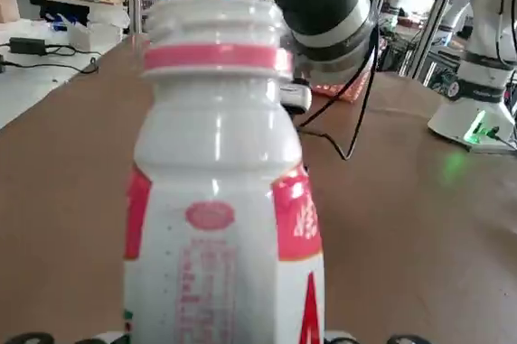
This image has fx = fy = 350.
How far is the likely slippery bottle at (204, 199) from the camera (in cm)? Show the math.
Actual size ≈ 4.8 cm
Opposite edges: (129, 199), (311, 199)
Apparent size = 311 - 129 = 182 px
Depth = focal length * actual size / apparent size = 350 * 4.8 / 182 = 9.2 cm
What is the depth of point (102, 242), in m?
0.408
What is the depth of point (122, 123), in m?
0.682
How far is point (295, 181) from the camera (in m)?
0.092
